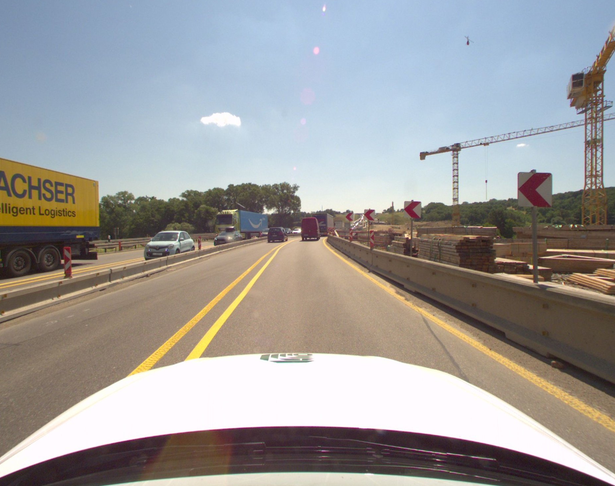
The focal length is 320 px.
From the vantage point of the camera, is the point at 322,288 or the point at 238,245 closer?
the point at 322,288

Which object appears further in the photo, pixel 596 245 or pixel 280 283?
pixel 596 245

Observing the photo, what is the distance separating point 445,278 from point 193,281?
22.4 feet

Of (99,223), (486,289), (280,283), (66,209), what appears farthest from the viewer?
(99,223)

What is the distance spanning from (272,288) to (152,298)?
302 cm

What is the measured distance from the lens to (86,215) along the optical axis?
45.4 ft

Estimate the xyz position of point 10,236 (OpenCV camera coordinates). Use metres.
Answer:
(-9.93, -0.21, 9.90)

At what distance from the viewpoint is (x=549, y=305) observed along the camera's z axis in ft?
13.7

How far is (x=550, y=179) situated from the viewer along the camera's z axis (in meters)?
4.94

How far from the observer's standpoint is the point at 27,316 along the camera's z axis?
18.2ft

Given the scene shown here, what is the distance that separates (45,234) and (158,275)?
488 centimetres

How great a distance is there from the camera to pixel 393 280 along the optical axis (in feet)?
31.6

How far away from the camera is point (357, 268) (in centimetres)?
1296

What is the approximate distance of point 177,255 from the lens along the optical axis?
15937 mm

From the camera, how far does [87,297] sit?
280 inches

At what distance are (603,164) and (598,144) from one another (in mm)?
3073

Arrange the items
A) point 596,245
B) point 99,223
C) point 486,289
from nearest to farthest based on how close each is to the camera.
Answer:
1. point 486,289
2. point 99,223
3. point 596,245

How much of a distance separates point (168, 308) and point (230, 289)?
218 centimetres

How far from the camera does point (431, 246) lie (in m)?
14.8

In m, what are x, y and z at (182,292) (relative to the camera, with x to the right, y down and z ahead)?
(-3.18, 1.23, 7.87)

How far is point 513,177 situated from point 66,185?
15.2 m

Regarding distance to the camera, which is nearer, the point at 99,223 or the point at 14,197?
the point at 14,197

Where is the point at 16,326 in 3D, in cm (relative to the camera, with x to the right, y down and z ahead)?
(-489, 138, 501)
